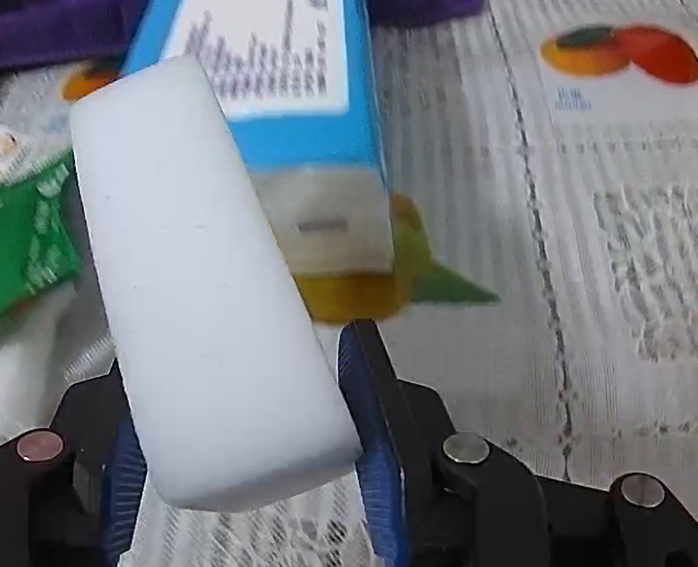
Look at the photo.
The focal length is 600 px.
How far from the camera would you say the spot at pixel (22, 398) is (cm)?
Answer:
18.3 cm
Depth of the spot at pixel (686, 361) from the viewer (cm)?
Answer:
17.2 cm
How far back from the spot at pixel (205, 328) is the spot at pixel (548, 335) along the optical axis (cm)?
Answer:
9.4 cm
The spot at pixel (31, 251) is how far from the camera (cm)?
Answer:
18.4 cm
